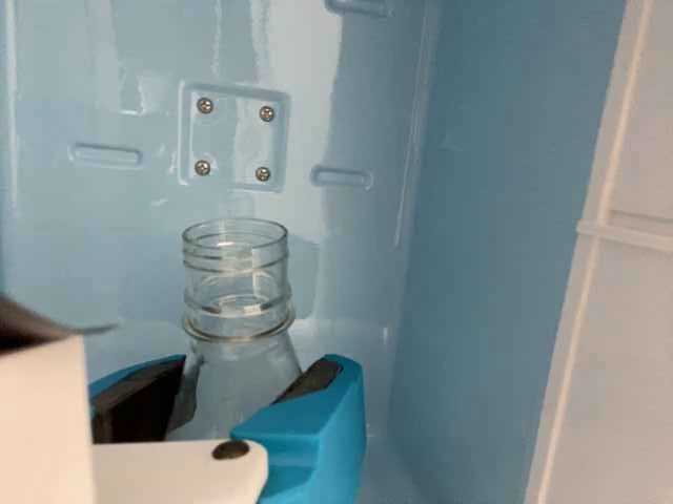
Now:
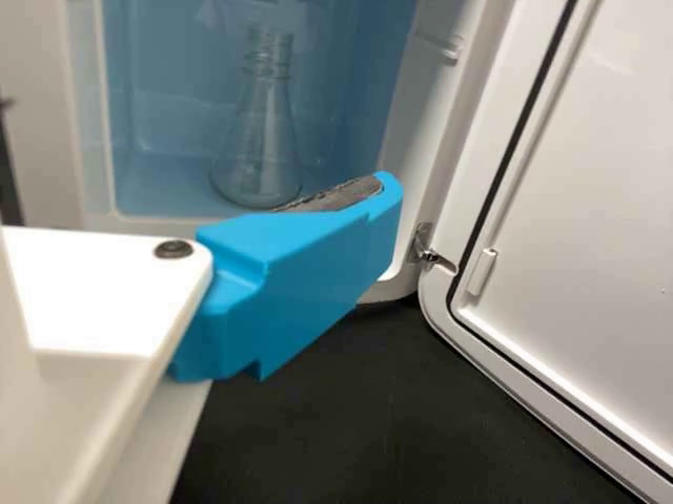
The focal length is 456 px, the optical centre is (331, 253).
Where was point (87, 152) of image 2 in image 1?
out of view
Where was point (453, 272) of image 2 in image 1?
out of view
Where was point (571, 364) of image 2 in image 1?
out of view
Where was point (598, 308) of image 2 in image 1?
out of view
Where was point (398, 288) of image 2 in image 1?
out of view
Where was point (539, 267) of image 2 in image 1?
out of view
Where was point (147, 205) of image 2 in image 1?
out of view
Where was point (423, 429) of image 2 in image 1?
out of view
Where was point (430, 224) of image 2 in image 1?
out of view
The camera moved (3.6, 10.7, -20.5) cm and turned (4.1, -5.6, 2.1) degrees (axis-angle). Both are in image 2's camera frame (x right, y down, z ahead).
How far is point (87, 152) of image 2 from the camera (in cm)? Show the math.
Match in image 1: out of view, so can't triangulate
Estimated depth ≈ 25.9 cm
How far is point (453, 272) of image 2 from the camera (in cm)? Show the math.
Match in image 1: out of view, so can't triangulate
Estimated depth ≈ 30.5 cm
